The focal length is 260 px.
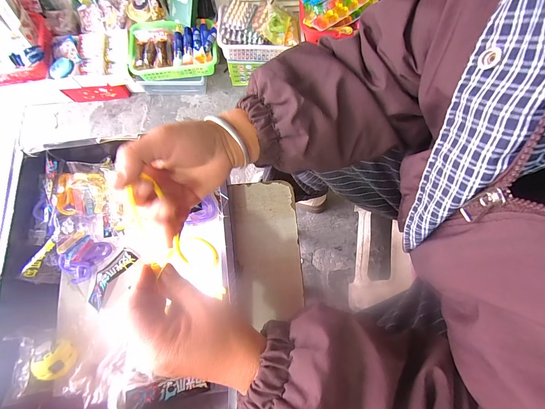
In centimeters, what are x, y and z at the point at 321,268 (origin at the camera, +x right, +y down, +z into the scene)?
(14.6, 18.9, 77.7)

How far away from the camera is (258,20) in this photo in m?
0.810

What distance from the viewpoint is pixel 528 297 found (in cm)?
14.3

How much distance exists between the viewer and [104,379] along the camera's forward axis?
0.316 meters

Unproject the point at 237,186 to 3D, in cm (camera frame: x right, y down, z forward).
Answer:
(-5.3, -2.7, 39.2)

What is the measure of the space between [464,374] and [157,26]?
1099 millimetres

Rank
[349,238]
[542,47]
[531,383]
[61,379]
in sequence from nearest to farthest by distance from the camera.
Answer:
[542,47]
[531,383]
[61,379]
[349,238]

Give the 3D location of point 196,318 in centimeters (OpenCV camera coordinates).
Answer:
(-6.0, 9.1, 20.8)

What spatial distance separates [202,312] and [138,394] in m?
0.178

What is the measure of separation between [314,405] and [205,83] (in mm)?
950

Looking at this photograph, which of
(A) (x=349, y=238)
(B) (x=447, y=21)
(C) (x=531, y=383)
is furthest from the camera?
(A) (x=349, y=238)

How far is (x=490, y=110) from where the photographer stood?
0.463ft

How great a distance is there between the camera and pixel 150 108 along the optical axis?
3.040ft

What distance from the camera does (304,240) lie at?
2.630 feet

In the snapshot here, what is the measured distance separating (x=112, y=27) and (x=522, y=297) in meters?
1.156

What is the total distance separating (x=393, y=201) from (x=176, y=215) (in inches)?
13.22

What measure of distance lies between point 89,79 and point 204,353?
37.99 inches

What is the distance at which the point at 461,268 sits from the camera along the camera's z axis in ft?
0.601

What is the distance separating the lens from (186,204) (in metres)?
0.270

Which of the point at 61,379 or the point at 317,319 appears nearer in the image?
the point at 317,319

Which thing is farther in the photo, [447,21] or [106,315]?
[106,315]

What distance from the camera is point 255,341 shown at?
0.717ft

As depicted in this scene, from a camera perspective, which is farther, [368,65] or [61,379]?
[61,379]
